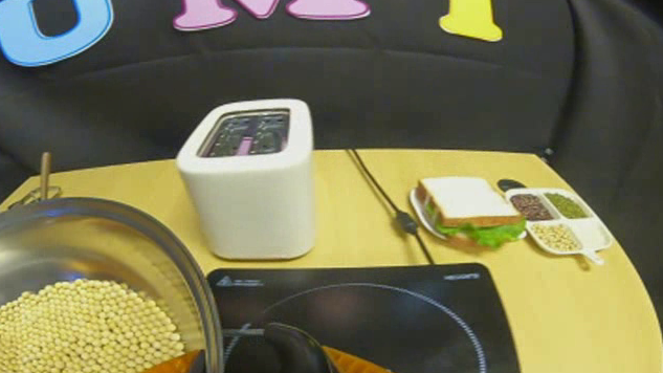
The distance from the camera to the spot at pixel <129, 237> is 16.3cm.
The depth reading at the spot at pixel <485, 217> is 34.3cm.
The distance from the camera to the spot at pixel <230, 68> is 58.2cm.
